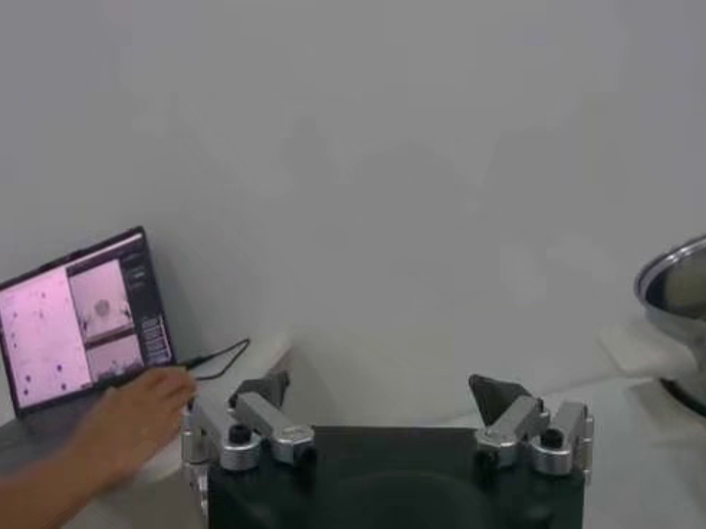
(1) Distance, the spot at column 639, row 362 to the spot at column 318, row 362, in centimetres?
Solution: about 52.9 cm
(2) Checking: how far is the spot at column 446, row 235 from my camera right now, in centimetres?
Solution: about 69.4 cm
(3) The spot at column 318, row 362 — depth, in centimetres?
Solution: about 77.9 cm
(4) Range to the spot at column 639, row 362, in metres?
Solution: about 0.327 m
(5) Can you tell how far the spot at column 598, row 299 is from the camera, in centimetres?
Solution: about 65.8 cm
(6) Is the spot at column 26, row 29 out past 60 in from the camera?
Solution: no
